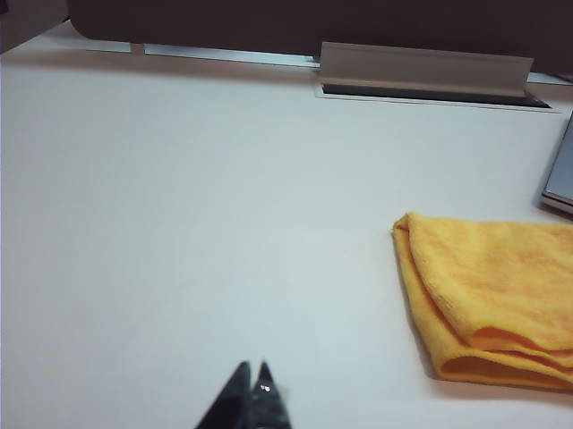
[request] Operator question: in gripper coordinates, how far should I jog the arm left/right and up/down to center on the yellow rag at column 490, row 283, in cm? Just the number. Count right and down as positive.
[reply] (+15, +11)
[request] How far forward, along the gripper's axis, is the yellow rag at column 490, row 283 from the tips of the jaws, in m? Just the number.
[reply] 0.17
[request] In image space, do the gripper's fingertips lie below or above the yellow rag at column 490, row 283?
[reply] below
